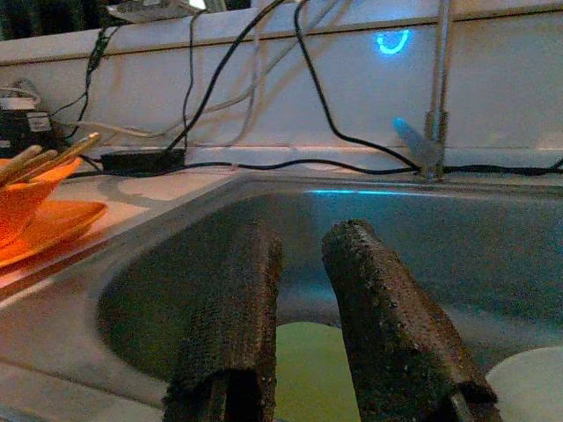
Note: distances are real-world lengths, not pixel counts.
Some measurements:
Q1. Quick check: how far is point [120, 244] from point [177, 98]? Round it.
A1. 36 centimeters or so.

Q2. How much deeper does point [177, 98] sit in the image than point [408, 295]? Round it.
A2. Just about 51 centimeters.

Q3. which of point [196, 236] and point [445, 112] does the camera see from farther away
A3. It's point [445, 112].

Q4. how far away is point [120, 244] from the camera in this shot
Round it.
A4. 29 centimeters from the camera.

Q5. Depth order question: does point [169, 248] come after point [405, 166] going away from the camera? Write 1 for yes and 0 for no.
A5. 0

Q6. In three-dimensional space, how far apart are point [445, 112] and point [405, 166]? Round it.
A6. Close to 9 centimeters.

